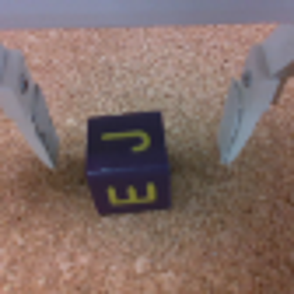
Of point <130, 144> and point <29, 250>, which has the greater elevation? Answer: Point <130, 144>.
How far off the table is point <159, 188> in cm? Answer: 1.6 cm.
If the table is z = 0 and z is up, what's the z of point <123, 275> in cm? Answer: 0.0 cm.
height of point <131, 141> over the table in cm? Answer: 3.3 cm.
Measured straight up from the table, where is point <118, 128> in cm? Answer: 3.4 cm.
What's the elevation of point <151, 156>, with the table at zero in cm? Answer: 3.2 cm.
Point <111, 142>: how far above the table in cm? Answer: 3.3 cm.
